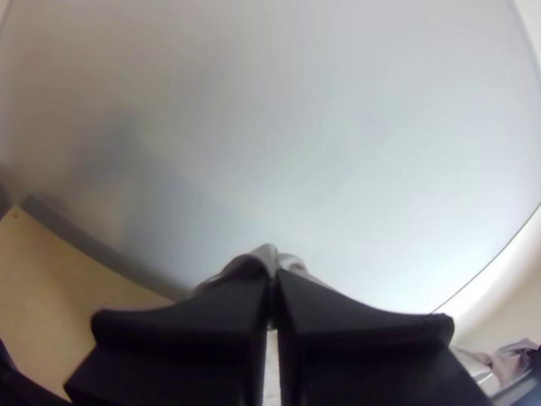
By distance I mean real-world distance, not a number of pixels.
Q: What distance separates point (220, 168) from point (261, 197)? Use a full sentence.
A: The segment joining point (220, 168) and point (261, 197) has a length of 10.8 centimeters.
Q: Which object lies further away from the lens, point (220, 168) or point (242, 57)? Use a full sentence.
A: Of point (220, 168) and point (242, 57), the camera is farther from point (220, 168).
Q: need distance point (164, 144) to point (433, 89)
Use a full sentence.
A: The straight-line distance between point (164, 144) and point (433, 89) is 58.2 centimeters.
